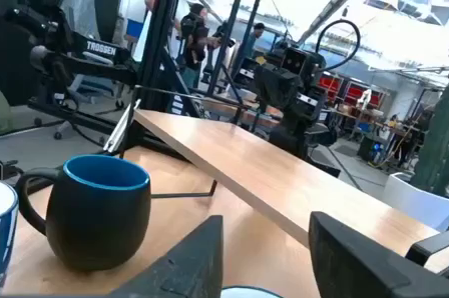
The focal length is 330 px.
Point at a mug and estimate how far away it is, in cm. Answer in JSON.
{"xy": [94, 226], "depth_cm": 31.2}
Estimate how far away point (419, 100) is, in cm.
451.1
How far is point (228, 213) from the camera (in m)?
0.580
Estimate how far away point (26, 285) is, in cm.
30.8
